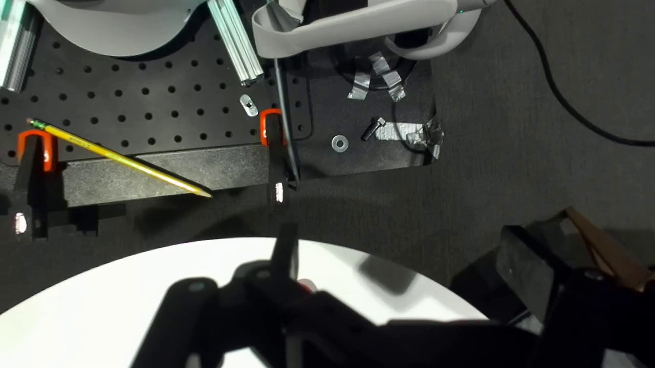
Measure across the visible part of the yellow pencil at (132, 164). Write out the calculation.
Real size ≈ 21.5 cm
Opposite edges: (28, 120), (210, 197)
Apparent size = sqrt((210 - 28)^2 + (197 - 120)^2) = 198 px
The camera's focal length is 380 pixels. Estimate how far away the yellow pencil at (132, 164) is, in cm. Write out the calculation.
Distance from the camera = focal length * real size / apparent size = 380 * 21.5 / 198 = 41.3 cm
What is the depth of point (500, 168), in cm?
128.5
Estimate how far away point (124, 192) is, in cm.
44.0
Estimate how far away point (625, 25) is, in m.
1.30
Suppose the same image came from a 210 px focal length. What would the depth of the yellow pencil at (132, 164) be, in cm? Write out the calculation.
Distance from the camera = focal length * real size / apparent size = 210 * 21.5 / 198 = 22.8 cm
